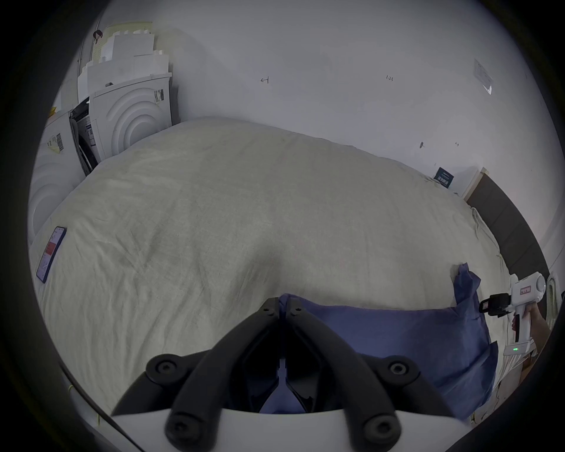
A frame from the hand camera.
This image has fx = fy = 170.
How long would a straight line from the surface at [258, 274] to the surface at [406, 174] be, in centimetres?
87.2 centimetres.
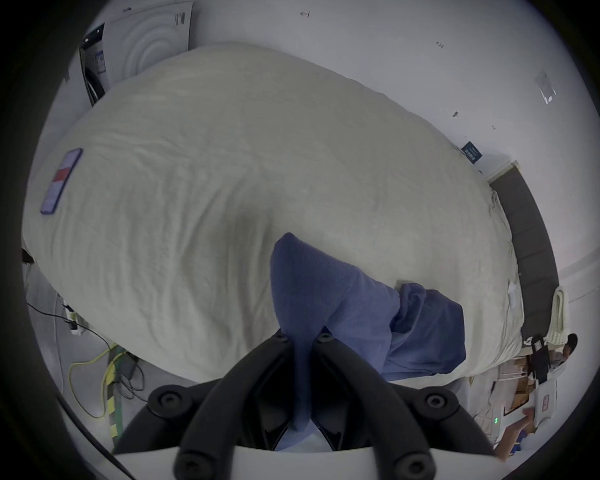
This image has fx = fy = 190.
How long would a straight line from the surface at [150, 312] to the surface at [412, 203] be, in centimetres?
51.7 centimetres.
